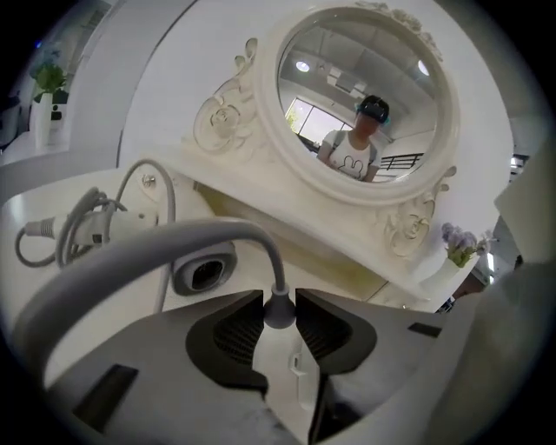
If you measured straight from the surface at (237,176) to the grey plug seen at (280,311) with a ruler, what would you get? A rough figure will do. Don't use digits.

twenty-seven centimetres

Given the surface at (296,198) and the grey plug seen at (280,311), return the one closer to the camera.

the grey plug seen at (280,311)

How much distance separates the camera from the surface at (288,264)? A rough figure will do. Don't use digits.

twenty-four centimetres

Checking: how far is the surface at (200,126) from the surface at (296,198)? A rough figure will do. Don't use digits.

twenty-eight centimetres

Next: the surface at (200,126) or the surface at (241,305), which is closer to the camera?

the surface at (241,305)

